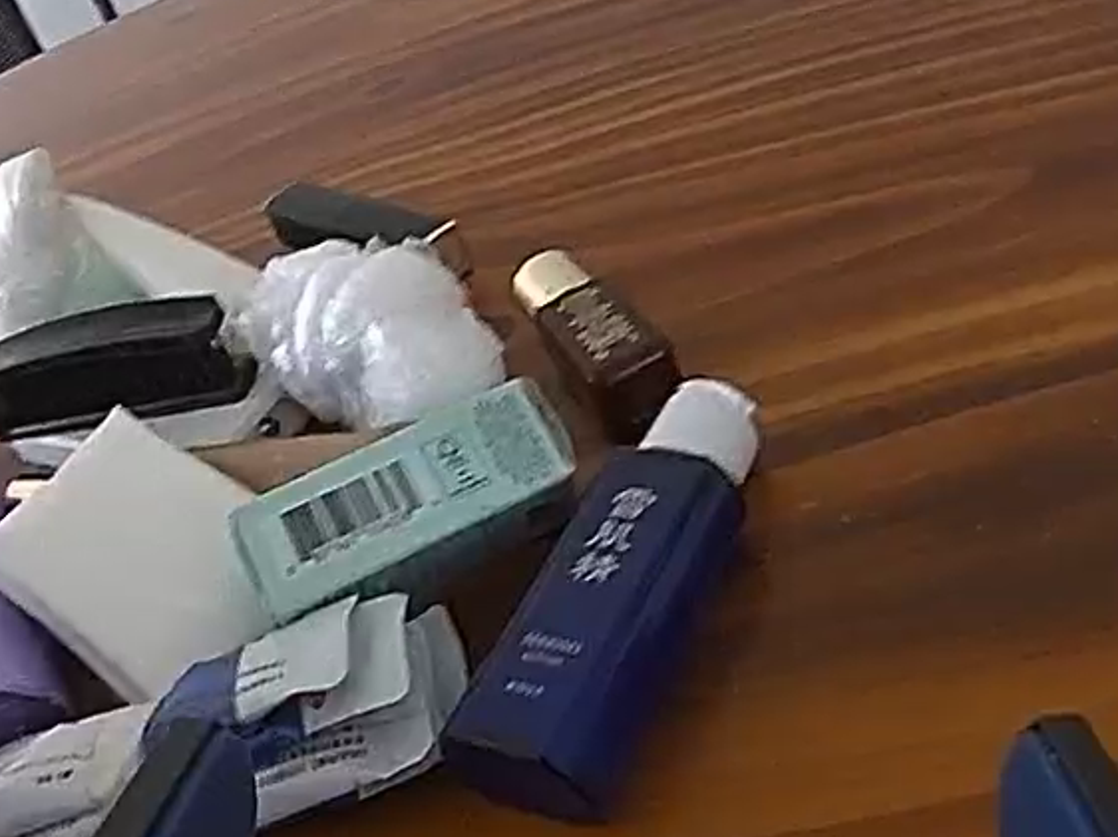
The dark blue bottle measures 0.028 meters across.
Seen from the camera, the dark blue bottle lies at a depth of 0.200 meters.
